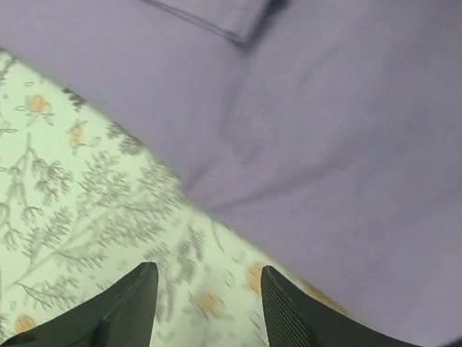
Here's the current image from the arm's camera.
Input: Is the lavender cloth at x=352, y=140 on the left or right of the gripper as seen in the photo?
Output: right
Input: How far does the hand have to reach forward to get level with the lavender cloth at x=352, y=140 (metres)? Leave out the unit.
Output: 0.099
